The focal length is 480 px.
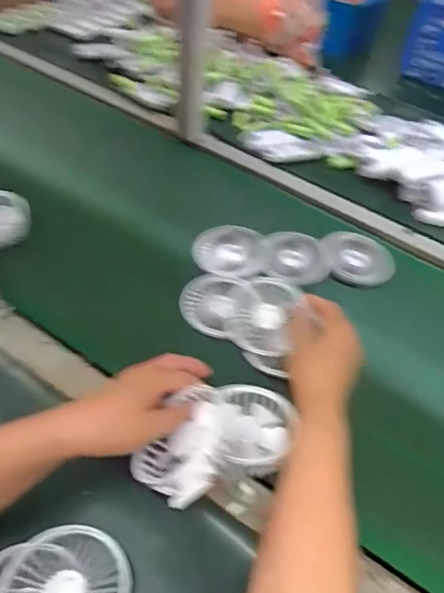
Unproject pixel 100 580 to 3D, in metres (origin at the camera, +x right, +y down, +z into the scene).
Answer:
(-0.091, 0.215, 0.375)

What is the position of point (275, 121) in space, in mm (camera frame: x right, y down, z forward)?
(91, -295, 798)

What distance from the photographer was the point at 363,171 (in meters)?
0.75

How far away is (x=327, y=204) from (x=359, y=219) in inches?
2.19

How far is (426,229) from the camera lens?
26.95 inches

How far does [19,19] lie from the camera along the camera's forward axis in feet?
3.16

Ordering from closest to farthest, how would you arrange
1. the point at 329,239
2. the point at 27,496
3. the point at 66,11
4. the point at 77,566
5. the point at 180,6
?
the point at 77,566 < the point at 27,496 < the point at 329,239 < the point at 180,6 < the point at 66,11

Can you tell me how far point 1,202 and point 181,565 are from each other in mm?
481

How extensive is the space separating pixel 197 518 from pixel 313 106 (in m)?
0.67

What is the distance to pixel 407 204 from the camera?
0.72 m

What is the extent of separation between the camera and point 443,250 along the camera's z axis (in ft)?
2.18

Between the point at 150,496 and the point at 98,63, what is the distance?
0.80 metres

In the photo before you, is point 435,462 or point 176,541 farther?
point 435,462

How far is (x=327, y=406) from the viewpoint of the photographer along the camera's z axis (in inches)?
16.65

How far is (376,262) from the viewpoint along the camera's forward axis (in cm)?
61.4

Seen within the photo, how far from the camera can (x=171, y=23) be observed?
946mm

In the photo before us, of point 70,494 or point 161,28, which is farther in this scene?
point 161,28

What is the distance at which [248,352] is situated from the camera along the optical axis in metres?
0.52

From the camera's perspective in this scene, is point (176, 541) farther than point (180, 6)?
No

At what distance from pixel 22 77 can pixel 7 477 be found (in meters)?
0.81

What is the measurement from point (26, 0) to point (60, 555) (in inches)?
41.23

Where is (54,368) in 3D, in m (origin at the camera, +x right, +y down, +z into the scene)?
(-0.170, 0.073, 0.506)

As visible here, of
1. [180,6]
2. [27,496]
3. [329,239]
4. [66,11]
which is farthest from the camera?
[66,11]
